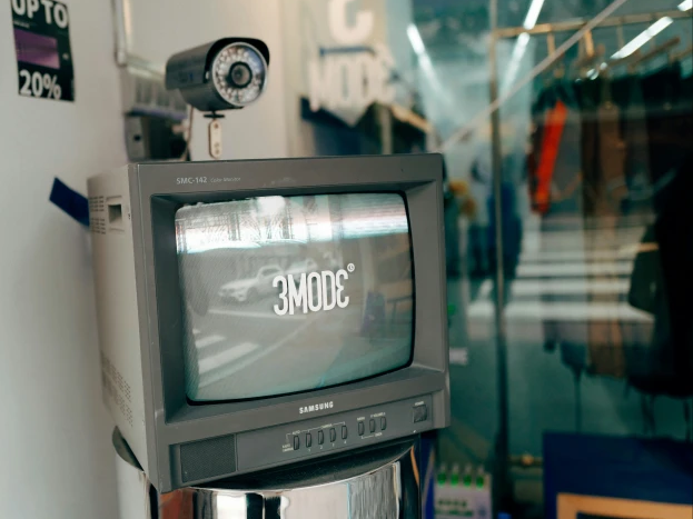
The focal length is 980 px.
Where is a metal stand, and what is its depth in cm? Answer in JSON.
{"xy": [281, 496], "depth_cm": 95.1}
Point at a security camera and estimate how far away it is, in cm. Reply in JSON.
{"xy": [219, 73], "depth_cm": 109.5}
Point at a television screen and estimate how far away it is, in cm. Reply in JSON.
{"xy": [294, 293], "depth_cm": 98.3}
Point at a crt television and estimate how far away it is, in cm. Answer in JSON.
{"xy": [268, 308], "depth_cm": 97.3}
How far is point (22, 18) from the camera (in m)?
1.116
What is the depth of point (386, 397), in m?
1.021
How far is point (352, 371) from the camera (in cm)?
103.3
